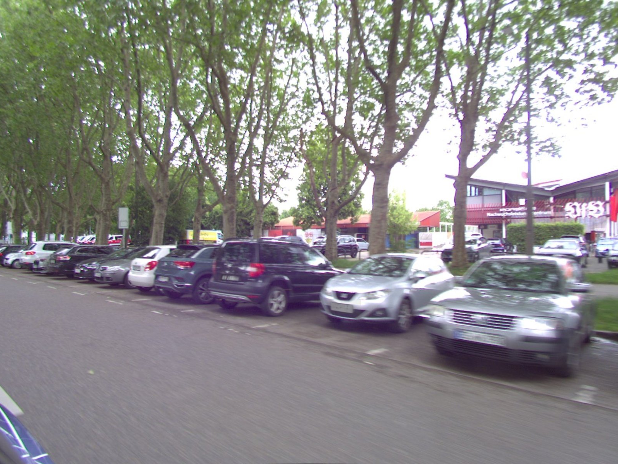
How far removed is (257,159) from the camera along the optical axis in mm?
29526

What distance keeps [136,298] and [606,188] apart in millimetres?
39909

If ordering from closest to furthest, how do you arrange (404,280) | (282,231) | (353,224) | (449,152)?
(404,280)
(449,152)
(353,224)
(282,231)

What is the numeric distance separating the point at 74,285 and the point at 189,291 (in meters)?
7.64

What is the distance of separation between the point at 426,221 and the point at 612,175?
60.8 feet

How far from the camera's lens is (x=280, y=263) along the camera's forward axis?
8533 mm

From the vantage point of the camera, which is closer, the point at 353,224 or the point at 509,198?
the point at 509,198

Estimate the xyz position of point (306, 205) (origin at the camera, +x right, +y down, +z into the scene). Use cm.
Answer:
(-35, -312, 4715)

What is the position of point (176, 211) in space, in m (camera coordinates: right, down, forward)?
(-12.74, -1.87, 37.08)

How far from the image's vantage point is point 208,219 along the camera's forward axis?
63652mm

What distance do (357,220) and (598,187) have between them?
81.0ft

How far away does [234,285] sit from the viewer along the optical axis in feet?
27.0

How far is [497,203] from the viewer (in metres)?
37.7

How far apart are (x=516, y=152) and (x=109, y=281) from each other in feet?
67.7

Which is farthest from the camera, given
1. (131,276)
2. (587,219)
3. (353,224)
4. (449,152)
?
(353,224)

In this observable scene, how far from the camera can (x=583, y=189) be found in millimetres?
34657

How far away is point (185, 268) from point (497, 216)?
34769 millimetres

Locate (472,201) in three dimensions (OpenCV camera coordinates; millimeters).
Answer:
(16738, -3066, 39280)

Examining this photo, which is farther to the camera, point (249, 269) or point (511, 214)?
point (511, 214)

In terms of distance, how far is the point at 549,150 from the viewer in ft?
68.5

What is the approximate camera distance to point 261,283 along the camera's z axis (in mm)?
7970

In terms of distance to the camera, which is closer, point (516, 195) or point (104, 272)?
point (104, 272)

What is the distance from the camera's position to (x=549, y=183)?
4023 cm
